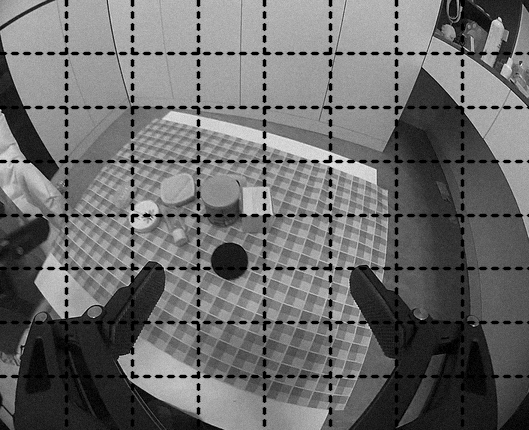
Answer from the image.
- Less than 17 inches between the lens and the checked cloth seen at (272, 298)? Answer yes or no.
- Yes.
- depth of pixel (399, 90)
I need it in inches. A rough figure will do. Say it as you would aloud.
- Thirty-three inches.
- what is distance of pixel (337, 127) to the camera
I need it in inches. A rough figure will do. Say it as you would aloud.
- Forty-six inches.
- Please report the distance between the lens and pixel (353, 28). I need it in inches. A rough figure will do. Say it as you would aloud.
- Twenty-six inches.
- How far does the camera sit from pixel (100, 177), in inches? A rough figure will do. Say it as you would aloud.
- Fifteen inches.
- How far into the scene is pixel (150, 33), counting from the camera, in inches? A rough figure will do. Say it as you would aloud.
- Thirty-two inches.
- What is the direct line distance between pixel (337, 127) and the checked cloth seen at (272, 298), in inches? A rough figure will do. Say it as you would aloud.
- Forty-five inches.
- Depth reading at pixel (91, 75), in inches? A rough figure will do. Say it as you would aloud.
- Thirty-three inches.
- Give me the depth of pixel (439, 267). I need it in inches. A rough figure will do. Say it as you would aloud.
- Thirty-two inches.
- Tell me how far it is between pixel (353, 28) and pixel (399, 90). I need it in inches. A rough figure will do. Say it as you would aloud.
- Fifteen inches.
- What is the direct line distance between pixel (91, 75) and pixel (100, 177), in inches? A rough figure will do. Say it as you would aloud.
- Forty-four inches.
